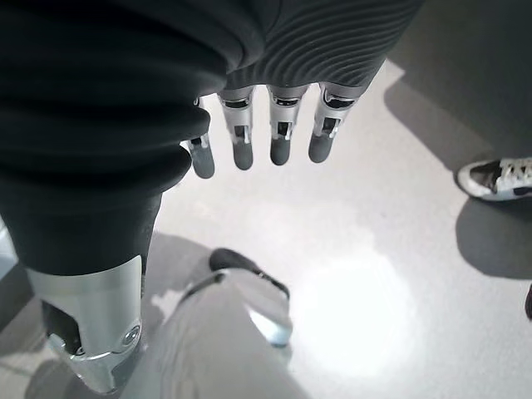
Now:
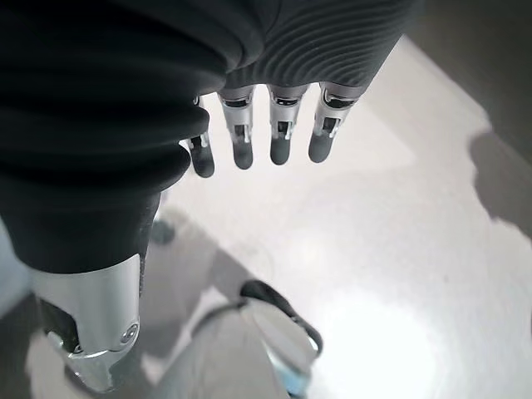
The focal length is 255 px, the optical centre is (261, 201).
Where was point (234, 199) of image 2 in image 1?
[189, 182]
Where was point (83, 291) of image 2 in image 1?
on the gripper
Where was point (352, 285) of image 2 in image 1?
[310, 236]
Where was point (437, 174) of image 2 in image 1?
[365, 126]
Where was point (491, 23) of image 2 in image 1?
out of view
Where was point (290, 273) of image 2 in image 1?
[254, 238]
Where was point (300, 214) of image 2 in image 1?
[254, 183]
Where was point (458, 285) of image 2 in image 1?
[397, 216]
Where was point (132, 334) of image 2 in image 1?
on the gripper
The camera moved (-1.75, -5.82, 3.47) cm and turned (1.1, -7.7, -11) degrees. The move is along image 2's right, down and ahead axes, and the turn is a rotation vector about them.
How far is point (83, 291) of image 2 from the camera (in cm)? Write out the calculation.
Same point in image 1: it moves with the camera, so can't triangulate
Depth ≈ 6.4 cm
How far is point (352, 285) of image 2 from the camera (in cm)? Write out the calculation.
Same point in image 1: (310, 236)
Lens distortion: small
With the camera's turn undone = (310, 236) rotated by (-1.1, 7.7, 11) degrees = (338, 255)
Shift in y = 255 − 285 = -30 px
Pixels from centre = 255 − 201 = 54 px
Depth = (focal length × move down − pixels from centre × move ahead) / shift = (255 × (-5.82) − 54 × 3.47) / (-30) = (-1484.1 − 187.38) / (-30) = -1671.48 / (-30) = 55.7 cm
